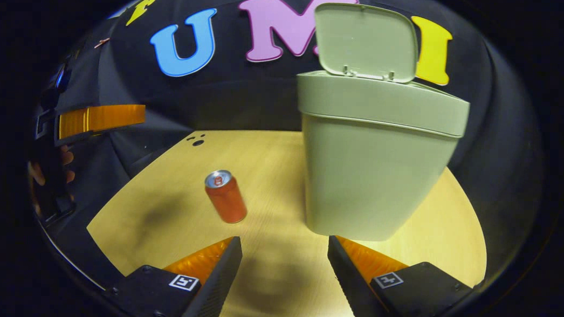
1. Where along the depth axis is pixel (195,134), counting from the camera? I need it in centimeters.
It's about 82.8 centimeters away.
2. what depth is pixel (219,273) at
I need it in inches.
3.1 inches or so.
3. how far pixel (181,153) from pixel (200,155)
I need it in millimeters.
They're about 121 millimeters apart.
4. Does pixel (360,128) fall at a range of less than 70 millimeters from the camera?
No.
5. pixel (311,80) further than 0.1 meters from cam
Yes.
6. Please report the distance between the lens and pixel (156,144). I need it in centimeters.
Pixel (156,144) sits about 75.8 centimeters away.
